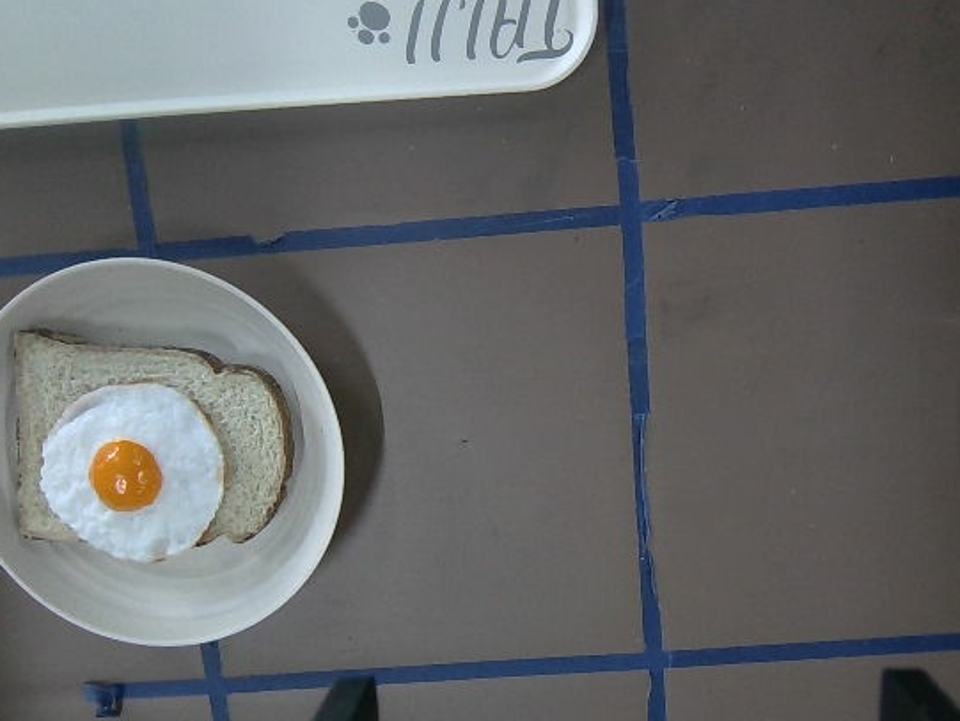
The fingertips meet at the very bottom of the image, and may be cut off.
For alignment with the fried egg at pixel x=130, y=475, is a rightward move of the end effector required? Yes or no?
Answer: No.
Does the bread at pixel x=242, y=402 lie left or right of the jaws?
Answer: Left.
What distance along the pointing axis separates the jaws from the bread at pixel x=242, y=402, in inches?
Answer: 10.1in.
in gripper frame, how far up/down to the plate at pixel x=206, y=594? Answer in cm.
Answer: 7.9cm down.
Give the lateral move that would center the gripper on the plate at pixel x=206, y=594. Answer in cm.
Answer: 20.2cm to the left.
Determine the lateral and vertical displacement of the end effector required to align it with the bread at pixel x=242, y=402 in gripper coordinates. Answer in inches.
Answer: 6.8in to the left / 1.0in up.
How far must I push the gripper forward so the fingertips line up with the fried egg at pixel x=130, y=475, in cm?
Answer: 24.6cm.
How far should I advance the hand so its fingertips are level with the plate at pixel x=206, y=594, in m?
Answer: 0.271m.
